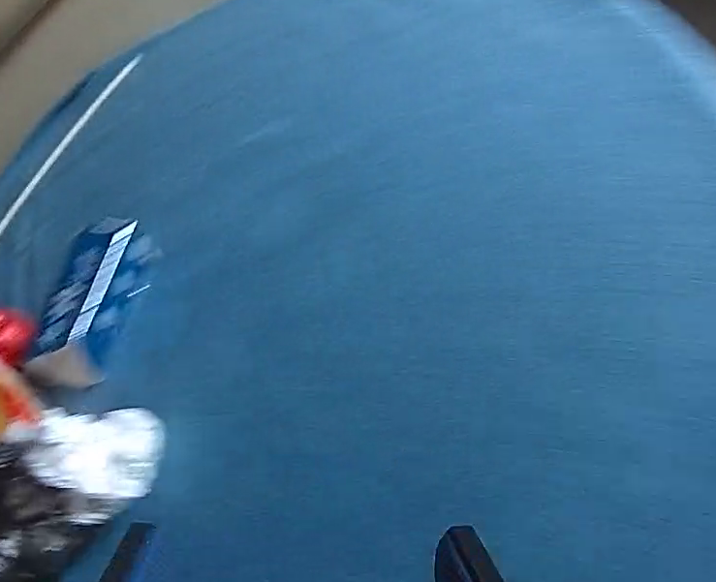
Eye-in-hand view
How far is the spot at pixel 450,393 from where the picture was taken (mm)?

It's 197 mm away.

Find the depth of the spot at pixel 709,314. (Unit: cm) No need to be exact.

17 cm, roughly.

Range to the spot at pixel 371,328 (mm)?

The depth is 230 mm.

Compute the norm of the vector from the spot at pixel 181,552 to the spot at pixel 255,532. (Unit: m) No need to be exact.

Close to 0.04 m.

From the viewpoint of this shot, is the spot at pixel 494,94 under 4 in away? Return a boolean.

False

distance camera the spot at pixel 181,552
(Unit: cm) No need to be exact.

Around 21 cm.

